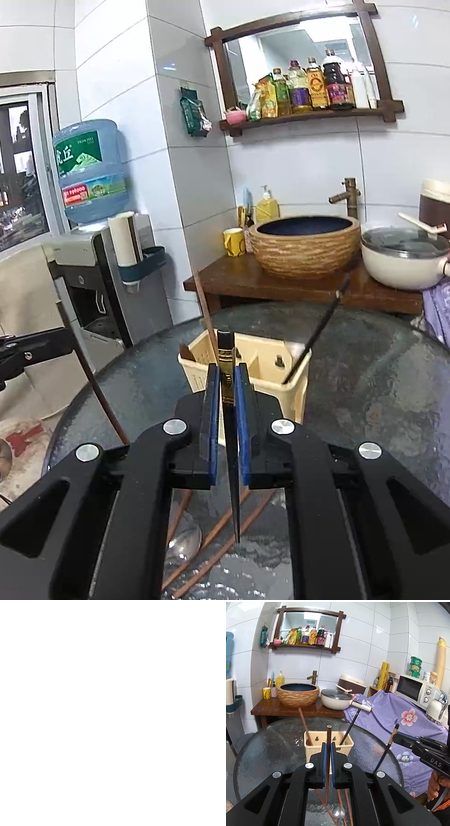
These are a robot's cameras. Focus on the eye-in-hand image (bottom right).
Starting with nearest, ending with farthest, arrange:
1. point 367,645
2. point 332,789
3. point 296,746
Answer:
1. point 332,789
2. point 296,746
3. point 367,645

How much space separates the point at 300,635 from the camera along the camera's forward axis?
0.797m

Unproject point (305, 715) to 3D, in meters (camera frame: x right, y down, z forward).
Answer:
(-0.249, 0.009, 0.779)

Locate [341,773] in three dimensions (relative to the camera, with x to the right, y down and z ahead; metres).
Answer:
(0.003, 0.045, 0.071)

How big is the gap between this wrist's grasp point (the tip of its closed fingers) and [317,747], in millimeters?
154

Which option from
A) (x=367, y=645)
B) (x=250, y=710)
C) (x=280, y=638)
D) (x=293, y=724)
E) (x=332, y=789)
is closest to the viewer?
(x=332, y=789)

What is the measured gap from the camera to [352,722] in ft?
1.131

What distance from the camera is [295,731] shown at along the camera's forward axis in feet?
1.783

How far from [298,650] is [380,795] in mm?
1227

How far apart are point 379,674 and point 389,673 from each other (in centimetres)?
22.3

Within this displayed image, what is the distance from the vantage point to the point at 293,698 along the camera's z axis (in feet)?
2.409

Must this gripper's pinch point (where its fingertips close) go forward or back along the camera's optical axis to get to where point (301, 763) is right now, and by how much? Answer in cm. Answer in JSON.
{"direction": "forward", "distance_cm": 24.0}

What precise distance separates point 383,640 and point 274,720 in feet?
5.369

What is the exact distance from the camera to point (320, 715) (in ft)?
2.689

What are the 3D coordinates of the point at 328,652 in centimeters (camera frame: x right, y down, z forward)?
(-8.9, -68.3, 103.4)

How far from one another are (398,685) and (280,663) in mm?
1306

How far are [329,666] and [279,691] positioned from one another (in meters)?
0.641

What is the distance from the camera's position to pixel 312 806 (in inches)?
8.82

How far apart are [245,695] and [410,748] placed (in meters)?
1.016

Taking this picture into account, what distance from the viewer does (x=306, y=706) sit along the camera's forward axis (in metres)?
0.856

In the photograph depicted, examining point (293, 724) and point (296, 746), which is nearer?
point (296, 746)

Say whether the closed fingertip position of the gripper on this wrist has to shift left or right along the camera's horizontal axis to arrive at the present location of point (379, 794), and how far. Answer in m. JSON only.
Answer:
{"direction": "right", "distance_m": 0.039}

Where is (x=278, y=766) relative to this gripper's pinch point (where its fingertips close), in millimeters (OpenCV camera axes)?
(-213, 163, 194)

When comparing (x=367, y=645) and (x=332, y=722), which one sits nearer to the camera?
(x=332, y=722)

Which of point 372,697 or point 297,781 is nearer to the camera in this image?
point 297,781

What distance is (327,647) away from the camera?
93.0cm

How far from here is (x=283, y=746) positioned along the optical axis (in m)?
0.426
